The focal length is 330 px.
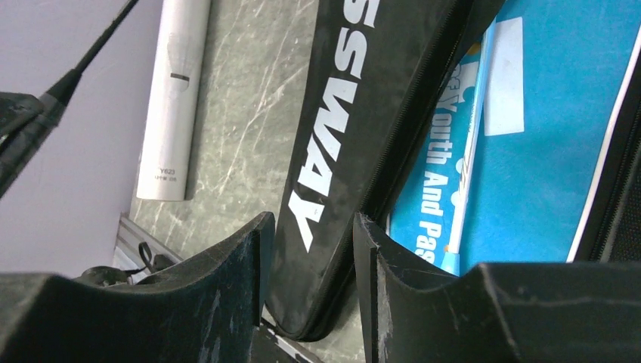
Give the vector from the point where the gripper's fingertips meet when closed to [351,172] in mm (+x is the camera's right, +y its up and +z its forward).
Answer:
(27, 25, 128)

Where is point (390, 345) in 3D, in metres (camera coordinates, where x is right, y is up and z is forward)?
(0.013, -0.035, 0.068)

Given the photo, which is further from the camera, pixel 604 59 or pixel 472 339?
pixel 604 59

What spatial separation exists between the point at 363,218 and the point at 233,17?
0.453m

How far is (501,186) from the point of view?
0.218 metres

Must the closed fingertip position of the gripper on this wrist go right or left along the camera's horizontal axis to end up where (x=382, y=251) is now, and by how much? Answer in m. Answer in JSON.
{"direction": "right", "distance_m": 0.022}

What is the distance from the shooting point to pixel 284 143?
14.96 inches

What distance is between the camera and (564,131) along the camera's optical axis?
0.199 meters

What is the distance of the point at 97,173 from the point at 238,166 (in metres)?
0.376

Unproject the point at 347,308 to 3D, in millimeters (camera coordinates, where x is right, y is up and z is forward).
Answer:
(19, -118, 302)

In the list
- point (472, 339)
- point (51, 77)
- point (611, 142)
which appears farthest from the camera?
point (51, 77)

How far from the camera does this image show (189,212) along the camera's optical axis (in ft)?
1.652

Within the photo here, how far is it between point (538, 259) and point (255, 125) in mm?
332

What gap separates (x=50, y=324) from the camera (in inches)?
1.31

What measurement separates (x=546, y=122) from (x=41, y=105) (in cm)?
36.2

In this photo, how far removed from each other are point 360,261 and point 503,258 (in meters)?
0.144

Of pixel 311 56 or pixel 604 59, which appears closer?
pixel 604 59

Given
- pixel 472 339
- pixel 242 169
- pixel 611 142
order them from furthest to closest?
pixel 242 169
pixel 611 142
pixel 472 339

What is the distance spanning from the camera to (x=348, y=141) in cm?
28.2

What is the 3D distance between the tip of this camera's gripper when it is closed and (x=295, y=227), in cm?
17.0

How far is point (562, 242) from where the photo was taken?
0.194m

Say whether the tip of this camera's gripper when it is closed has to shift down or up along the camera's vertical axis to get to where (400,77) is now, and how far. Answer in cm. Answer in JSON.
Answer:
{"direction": "up", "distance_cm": 9.8}

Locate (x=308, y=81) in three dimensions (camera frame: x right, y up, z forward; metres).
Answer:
(-0.019, 0.104, 0.345)

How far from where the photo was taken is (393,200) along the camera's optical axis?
0.259 m

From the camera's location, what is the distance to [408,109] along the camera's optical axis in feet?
0.802

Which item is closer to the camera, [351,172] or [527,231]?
[527,231]

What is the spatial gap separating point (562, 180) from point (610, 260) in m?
0.052
